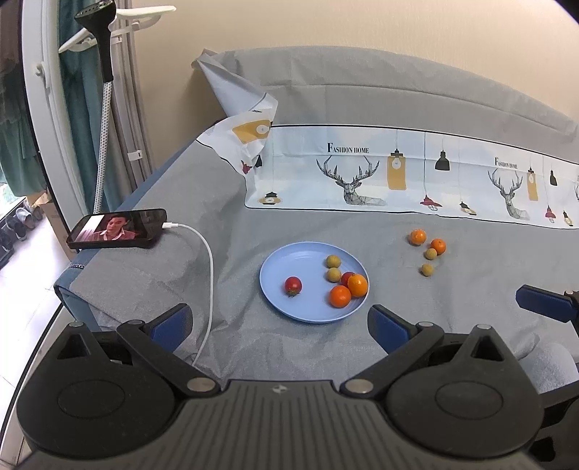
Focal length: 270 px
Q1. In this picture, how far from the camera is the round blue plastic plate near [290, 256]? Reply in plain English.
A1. 52.7 centimeters from the camera.

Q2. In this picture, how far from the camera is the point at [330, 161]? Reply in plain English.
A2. 76.7 centimeters from the camera.

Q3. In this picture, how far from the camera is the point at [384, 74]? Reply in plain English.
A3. 63.6 centimeters from the camera.

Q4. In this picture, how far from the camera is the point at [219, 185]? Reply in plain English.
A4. 52.7 centimeters from the camera.

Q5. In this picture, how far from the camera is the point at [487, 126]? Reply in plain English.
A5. 64.3 centimeters from the camera.

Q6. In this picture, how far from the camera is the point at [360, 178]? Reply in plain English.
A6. 77.4 centimeters from the camera.

